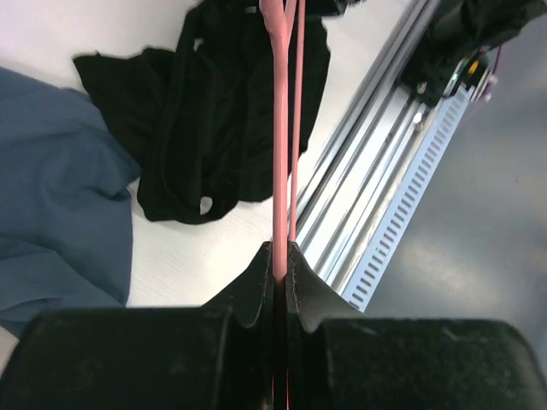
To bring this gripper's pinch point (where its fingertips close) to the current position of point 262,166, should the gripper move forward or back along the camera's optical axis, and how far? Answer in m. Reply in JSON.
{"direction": "forward", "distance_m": 0.205}

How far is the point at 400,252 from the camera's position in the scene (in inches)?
17.66

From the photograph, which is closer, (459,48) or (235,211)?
(235,211)

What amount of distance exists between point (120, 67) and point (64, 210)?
0.156 m

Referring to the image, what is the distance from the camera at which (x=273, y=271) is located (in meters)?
0.106

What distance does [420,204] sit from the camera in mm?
462

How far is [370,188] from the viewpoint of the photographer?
44.0 centimetres

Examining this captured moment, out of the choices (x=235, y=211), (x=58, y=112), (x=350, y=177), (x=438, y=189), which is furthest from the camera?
(x=438, y=189)

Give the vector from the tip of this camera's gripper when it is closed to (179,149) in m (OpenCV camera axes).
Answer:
(-0.094, -0.071, 0.164)

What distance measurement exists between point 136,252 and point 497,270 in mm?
501

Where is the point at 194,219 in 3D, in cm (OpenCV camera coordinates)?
(-8.4, 1.4, 33.5)

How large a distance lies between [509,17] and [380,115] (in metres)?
0.168

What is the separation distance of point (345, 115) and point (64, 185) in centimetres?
33.0

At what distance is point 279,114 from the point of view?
0.369ft

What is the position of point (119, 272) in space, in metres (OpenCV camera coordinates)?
(-0.161, 0.069, 0.338)

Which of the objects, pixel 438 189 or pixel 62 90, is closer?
pixel 62 90

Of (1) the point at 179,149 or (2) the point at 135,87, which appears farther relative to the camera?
(2) the point at 135,87

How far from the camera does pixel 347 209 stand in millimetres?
429

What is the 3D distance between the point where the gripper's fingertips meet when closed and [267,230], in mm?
249

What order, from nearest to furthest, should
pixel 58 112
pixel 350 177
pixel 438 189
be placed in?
1. pixel 58 112
2. pixel 350 177
3. pixel 438 189

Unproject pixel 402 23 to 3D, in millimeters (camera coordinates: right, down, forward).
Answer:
(178, -261, 473)

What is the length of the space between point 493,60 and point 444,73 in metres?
0.118

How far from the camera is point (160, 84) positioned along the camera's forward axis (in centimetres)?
32.4

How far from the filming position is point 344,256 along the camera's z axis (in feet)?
1.389

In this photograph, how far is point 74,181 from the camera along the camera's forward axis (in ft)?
1.036

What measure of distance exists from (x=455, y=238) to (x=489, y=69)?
10.53 inches

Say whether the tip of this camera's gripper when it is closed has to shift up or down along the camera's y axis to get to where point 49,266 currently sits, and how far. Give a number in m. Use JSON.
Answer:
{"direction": "down", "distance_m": 0.032}
